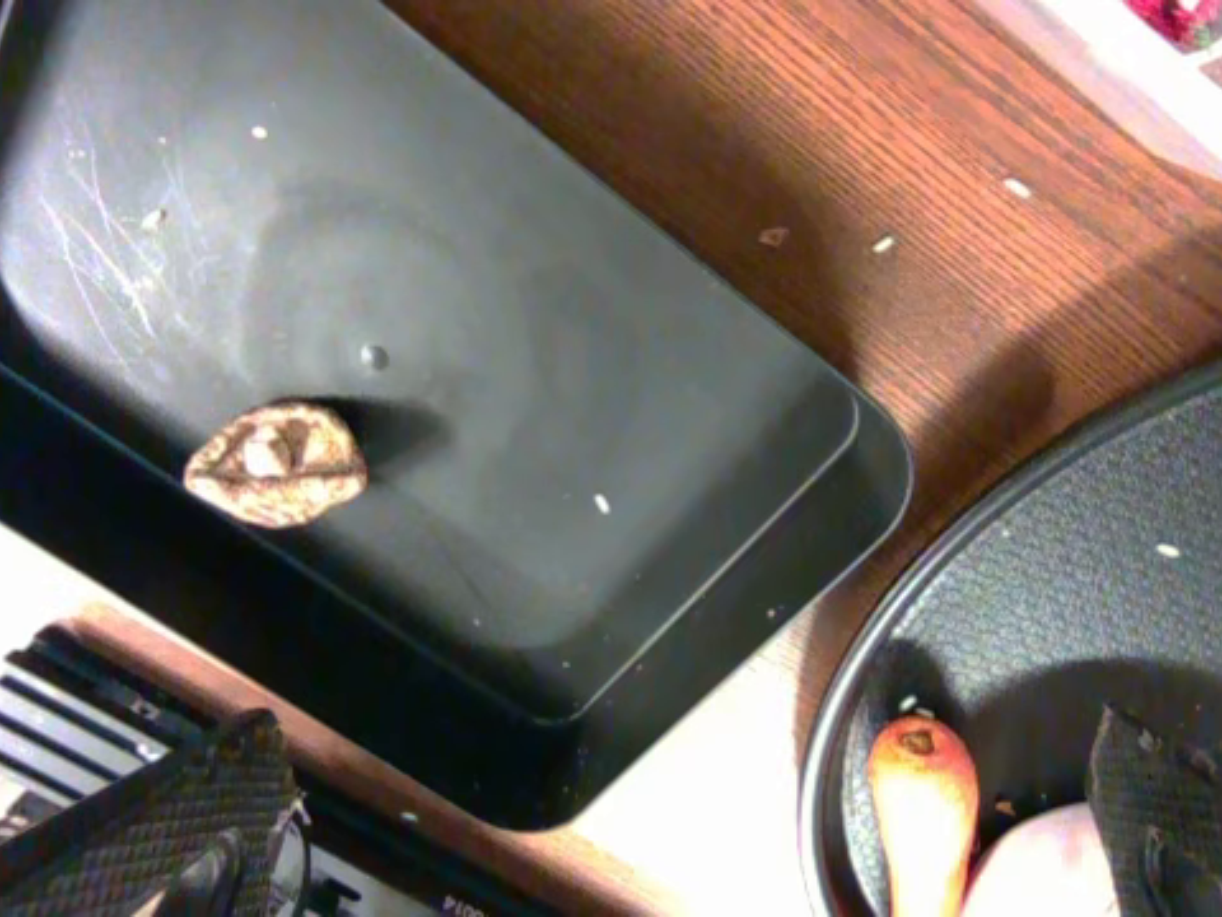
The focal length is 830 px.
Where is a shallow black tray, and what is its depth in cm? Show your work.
Pixel: (255, 199)
Edges: (207, 648), (534, 131)
Size in the image = √((534 − 207)² + (648 − 131)²) = 612 px
Actual size ≈ 17.7 cm
Depth = focal length × actual size ÷ size in the image = 830 × 17.7 ÷ 612 = 24.0 cm
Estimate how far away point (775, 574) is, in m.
0.24
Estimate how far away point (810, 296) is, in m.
0.23
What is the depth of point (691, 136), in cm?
21.2
